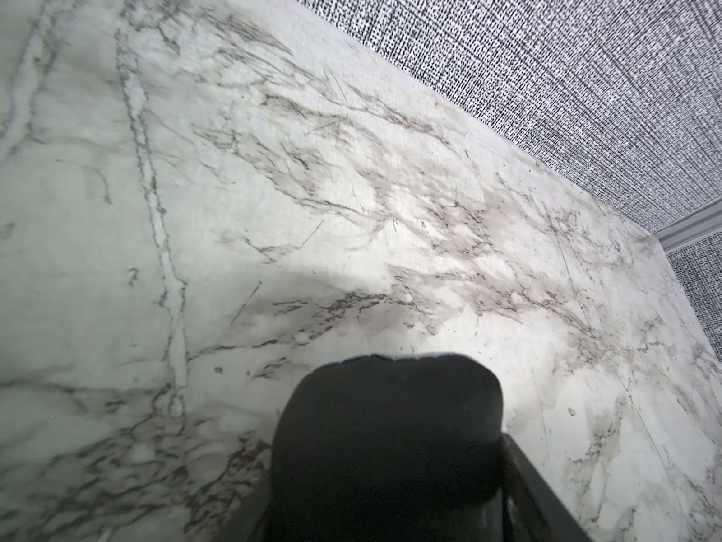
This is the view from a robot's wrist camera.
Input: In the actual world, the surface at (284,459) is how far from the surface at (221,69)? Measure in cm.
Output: 18.7 centimetres
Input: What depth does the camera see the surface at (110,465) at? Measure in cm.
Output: 9.6 centimetres
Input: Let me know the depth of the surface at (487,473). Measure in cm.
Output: 7.5 centimetres
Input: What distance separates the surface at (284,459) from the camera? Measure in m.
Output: 0.073 metres
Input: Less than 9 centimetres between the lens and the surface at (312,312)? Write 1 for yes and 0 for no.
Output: 0
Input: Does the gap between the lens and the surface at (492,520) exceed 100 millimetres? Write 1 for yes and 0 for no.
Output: 0
